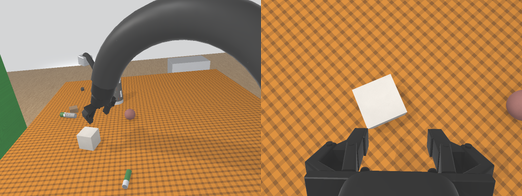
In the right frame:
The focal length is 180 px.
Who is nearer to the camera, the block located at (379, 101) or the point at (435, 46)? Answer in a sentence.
Comparing how far the block located at (379, 101) and the point at (435, 46) are from the camera, the nearer is the block located at (379, 101).
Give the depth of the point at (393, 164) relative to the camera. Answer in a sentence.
In camera coordinates, the point at (393, 164) has a depth of 255 mm.
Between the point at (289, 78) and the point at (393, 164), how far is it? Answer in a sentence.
Measured in 3D, the distance from the point at (393, 164) to the point at (289, 78) is 202 mm.
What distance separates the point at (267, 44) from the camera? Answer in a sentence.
From where the picture was taken, the point at (267, 44) is about 287 mm away.
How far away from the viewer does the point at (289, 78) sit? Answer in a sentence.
The point at (289, 78) lies at roughly 277 mm from the camera.
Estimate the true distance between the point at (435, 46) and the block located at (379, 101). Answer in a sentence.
The Euclidean distance from the point at (435, 46) to the block located at (379, 101) measures 134 mm.
